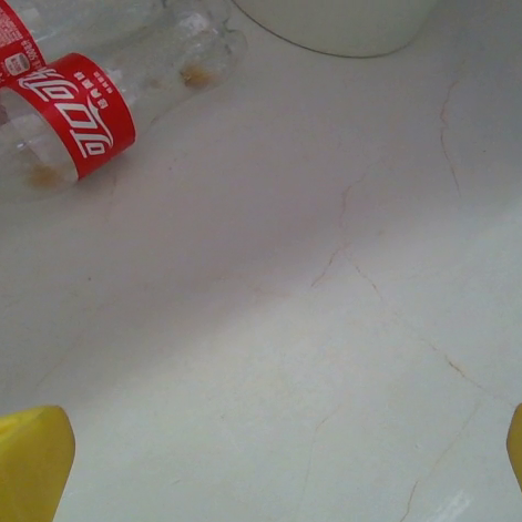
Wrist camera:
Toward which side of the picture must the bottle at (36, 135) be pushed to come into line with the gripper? Right.
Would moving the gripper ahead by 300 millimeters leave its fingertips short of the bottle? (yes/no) No.
